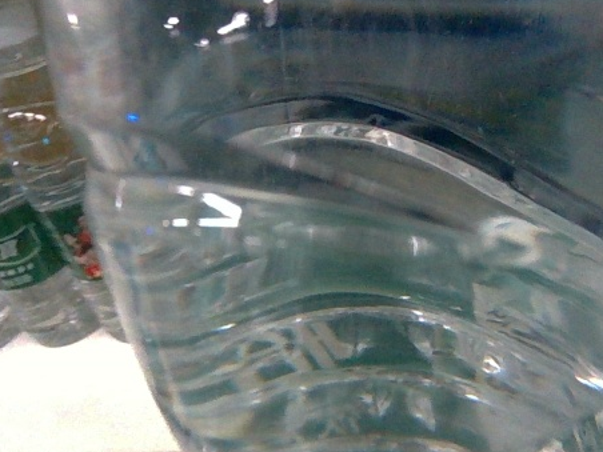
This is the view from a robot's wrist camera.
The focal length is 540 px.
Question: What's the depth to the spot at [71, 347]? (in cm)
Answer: Looks like 39.9 centimeters.

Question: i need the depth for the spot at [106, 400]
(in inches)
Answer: That's 13.7 inches.

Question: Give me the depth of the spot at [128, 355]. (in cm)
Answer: 37.9 centimeters or so.

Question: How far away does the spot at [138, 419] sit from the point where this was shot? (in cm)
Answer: Approximately 33.1 centimeters.

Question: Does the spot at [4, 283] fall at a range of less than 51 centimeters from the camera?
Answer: yes

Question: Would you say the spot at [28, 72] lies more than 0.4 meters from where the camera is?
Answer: no

